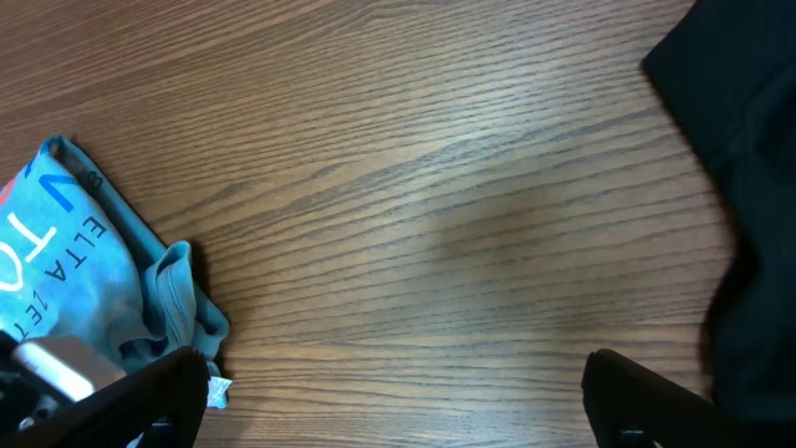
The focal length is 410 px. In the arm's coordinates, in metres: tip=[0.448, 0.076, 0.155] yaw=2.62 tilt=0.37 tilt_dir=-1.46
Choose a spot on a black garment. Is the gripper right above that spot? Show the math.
Black garment: at (719, 67)
Spot straight below the gripper: (453, 246)
Offset right in the picture ≈ 0.128 m
Offset up in the picture ≈ 0.098 m
Picture right, in the arm's axes = (cos(yaw), sin(yaw)) = (cos(2.62), sin(2.62)) = (-0.867, 0.498)
Picture up, in the arm's axes = (-sin(yaw), cos(yaw)) = (-0.498, -0.867)
Move = offset right × picture right + offset up × picture up = 0.128 × (-0.867, 0.498) + 0.098 × (-0.498, -0.867) = (-0.160, -0.021) m
Target = tip + move = (0.448, 0.076) + (-0.160, -0.021) = (0.288, 0.055) m
Length of the move = √((-0.160)² + (-0.021)²) = 0.161 m
Lined up (within 0.02 m)? 0.161 ≥ 0.02, so no
